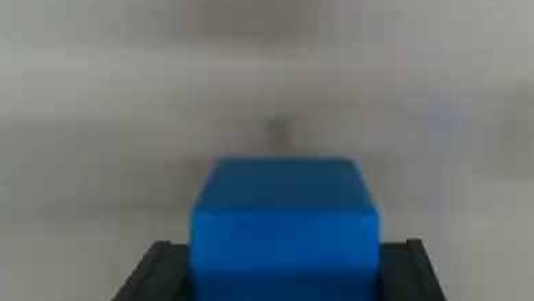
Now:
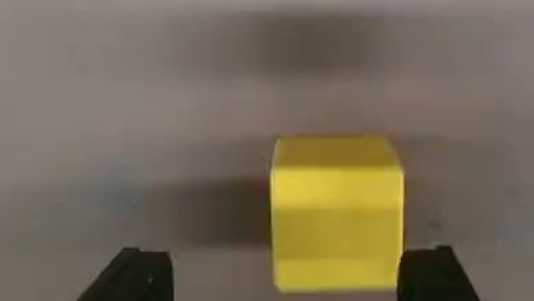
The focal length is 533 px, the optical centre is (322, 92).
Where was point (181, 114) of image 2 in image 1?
[513, 62]
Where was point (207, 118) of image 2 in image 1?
out of view
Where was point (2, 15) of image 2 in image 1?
out of view
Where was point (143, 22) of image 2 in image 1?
out of view
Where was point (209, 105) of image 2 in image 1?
out of view
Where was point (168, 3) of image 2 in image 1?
out of view
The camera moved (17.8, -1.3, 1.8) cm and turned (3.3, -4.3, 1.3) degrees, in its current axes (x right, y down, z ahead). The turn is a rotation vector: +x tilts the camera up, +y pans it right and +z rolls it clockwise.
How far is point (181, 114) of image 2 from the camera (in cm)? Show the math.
In image 1: (513, 62)
Lens distortion: small
Corrected for the turn = (513, 62) rotated by (-3.3, 4.3, -1.3) degrees = (559, 87)
Disparity in x = 559 - 181 = 378 px
Pixels from centre = 559 - 322 = 237 px
Depth = (focal length * move right - pixels from centre * move ahead) / disparity = (533 * 17.8 - 237 * 1.8) / 378 = (9487.4 - 426.6) / 378 = 9060.8 / 378 = 24.0 cm
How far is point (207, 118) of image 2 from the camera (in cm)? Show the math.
In image 1: out of view, so can't triangulate
Depth by eye ≈ 24.0 cm
